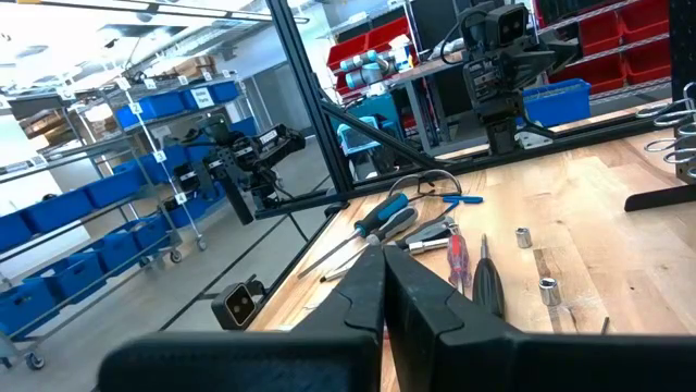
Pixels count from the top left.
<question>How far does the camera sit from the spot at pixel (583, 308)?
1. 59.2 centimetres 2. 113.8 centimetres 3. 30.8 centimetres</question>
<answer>3.</answer>
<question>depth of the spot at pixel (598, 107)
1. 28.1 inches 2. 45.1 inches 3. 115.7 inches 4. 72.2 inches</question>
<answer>3.</answer>
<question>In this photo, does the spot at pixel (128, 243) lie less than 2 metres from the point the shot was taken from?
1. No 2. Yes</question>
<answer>1.</answer>
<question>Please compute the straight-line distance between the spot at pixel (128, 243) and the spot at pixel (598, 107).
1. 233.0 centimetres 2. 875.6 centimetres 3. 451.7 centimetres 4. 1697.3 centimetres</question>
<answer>3.</answer>
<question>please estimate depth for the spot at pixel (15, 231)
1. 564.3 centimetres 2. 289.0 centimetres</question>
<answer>2.</answer>
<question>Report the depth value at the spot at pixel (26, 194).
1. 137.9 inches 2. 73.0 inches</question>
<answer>1.</answer>
